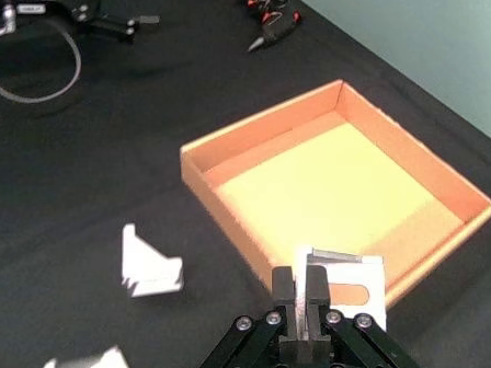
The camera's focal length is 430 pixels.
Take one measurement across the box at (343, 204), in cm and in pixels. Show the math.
Physical size ≈ 20.3 cm
Edge pixels: (260, 113), (415, 283)
Apparent size = √((415 - 260)² + (283 - 113)²) = 230 px
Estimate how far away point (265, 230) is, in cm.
37.3
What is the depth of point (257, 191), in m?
0.401
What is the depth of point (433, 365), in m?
0.312
